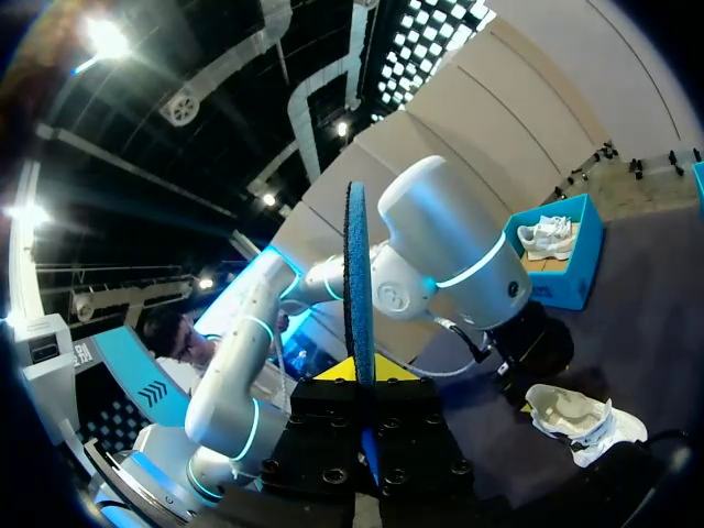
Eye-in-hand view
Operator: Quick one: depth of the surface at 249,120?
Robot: 3.50 m.
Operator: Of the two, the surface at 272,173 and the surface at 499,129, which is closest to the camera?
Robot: The surface at 499,129.
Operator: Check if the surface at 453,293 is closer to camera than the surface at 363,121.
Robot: Yep.
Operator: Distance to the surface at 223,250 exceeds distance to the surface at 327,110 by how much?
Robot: 1.07 m.
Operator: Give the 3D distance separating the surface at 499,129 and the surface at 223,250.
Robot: 6.90 m.
